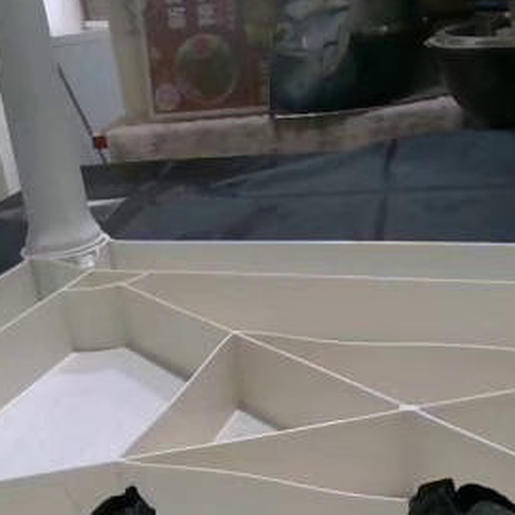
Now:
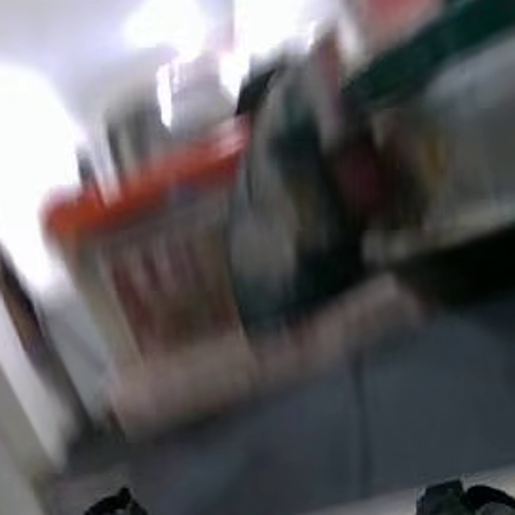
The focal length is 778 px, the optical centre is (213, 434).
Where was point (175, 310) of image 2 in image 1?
[203, 59]
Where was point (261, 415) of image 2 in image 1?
[275, 175]
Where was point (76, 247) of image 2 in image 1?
out of view
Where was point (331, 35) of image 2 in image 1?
out of view
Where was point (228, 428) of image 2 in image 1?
[238, 179]
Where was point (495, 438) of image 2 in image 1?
out of view
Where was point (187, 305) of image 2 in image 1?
[216, 54]
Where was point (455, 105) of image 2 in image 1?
out of view
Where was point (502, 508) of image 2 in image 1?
on the gripper
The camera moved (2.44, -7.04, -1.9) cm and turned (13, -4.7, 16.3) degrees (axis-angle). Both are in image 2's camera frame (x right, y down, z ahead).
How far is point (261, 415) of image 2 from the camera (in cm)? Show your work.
Same point in image 1: (275, 175)
Lens distortion: small
With the camera's turn undone = (275, 175) rotated by (-13, 4.7, -16.3) degrees = (287, 342)
Shift in y = 342 - 415 = -73 px
Pixels from centre = 342 - 434 = -92 px
Depth = (focal length * move down - pixels from centre * move ahead) / shift = (778 * (-7.04) - (-92) * (-1.9)) / (-73) = (-5477.12 - 174.8) / (-73) = -5651.92 / (-73) = 77.4 cm
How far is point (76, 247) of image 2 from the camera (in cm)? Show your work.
Same point in image 1: out of view, so can't triangulate
Depth ~ 116.9 cm
